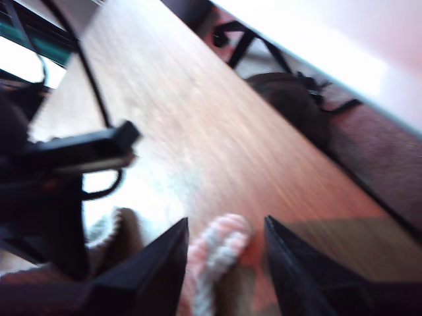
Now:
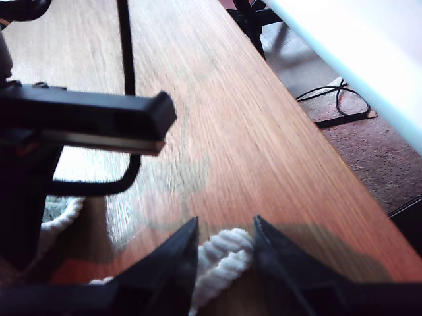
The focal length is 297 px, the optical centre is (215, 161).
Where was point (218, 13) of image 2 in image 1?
[190, 39]
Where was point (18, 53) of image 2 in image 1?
[57, 117]
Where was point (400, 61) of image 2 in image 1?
[330, 34]
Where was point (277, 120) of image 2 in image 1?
[245, 114]
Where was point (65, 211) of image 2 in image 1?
[107, 232]
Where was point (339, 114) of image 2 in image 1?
hidden
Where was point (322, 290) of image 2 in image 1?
on the gripper
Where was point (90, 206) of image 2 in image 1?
[127, 223]
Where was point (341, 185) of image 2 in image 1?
[298, 153]
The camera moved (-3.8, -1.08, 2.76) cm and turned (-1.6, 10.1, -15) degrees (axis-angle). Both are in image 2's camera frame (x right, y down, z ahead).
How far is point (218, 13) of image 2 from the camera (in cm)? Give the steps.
Same point in image 1: (190, 39)
Lens distortion: small
With the camera's turn undone = (190, 39) rotated by (1.6, -10.1, 15) degrees = (171, 17)
Shift in x = 171 - 218 = -47 px
Pixels from centre = 171 - 215 = -44 px
Depth = (focal length * move right - pixels from centre * move ahead) / shift = (297 * (-3.8) - (-44) * 2.76) / (-47) = (-1128.6 - (-121.44)) / (-47) = -1007.16 / (-47) = 21.4 cm
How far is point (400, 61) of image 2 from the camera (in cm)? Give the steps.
Same point in image 1: (330, 34)
Lens distortion: small
With the camera's turn undone = (330, 34) rotated by (1.6, -10.1, 15) degrees = (302, 58)
Shift in x = 302 - 400 = -98 px
Pixels from centre = 302 - 215 = 87 px
Depth = (focal length * move right - pixels from centre * move ahead) / shift = (297 * (-3.8) - 87 * 2.76) / (-98) = (-1128.6 - 240.12) / (-98) = -1368.72 / (-98) = 14.0 cm
